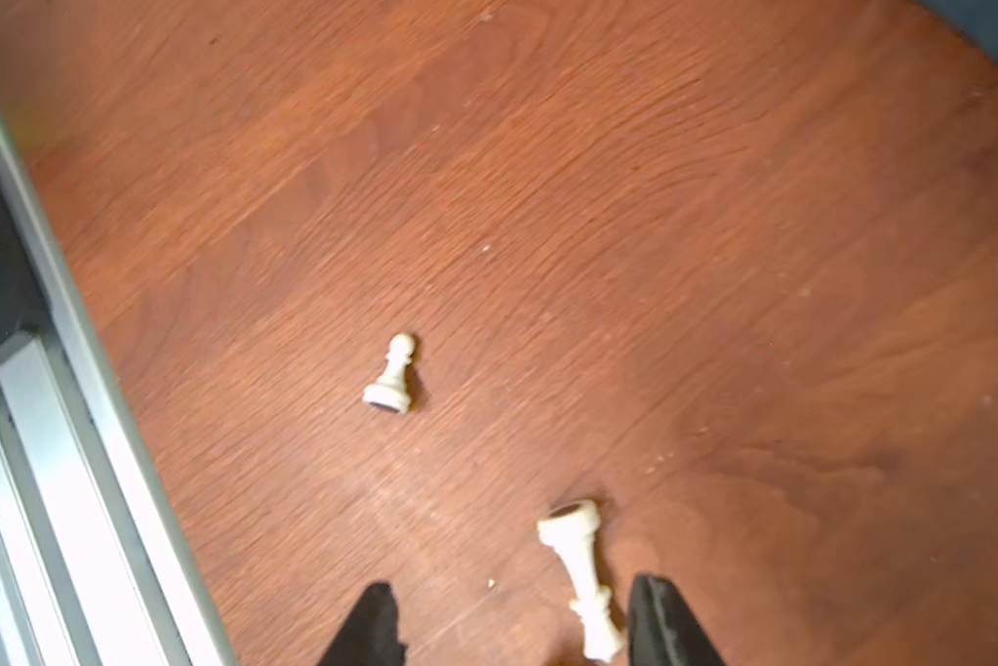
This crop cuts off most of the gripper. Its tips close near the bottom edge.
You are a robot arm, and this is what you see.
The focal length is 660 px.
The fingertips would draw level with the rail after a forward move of 108 millimetres.
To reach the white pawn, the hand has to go left.
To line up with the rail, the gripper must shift left.
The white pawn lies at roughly 226 millimetres from the camera.
